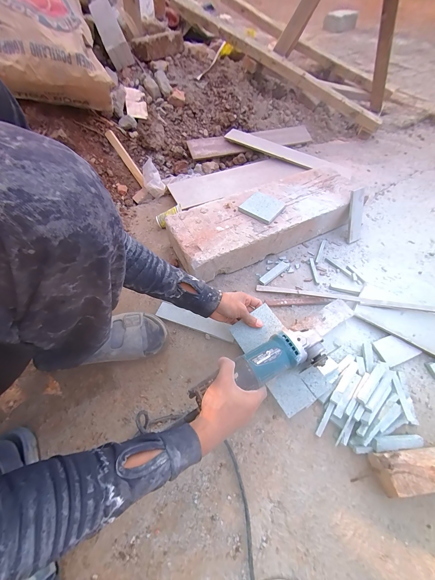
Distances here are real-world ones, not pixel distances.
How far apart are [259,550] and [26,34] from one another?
1226 millimetres

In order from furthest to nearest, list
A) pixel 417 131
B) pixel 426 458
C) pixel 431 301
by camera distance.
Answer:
pixel 417 131, pixel 431 301, pixel 426 458

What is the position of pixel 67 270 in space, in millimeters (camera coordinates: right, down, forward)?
(-112, -14, 165)

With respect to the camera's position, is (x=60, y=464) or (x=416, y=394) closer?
(x=60, y=464)

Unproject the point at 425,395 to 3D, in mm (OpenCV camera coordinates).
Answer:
(438, 223, 468)

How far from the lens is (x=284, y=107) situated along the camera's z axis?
43.19 inches

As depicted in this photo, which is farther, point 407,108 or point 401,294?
point 407,108

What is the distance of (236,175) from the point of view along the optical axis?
876mm

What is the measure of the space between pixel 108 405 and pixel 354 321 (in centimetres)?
59.0

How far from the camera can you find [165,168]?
904 mm

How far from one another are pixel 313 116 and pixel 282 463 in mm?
1511

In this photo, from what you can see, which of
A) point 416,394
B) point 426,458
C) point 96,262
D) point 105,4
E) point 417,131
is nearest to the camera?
point 96,262

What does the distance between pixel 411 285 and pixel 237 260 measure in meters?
0.495

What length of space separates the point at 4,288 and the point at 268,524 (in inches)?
18.95

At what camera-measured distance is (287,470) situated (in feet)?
1.273

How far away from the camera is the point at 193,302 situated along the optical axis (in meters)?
0.430

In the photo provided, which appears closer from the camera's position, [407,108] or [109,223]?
[109,223]

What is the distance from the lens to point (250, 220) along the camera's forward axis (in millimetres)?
606

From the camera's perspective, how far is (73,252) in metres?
0.156

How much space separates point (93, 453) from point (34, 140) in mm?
299

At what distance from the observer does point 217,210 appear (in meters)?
0.633

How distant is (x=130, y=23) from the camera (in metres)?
0.902

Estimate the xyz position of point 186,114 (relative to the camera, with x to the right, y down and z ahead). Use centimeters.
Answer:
(-13.6, -76.7, 97.0)
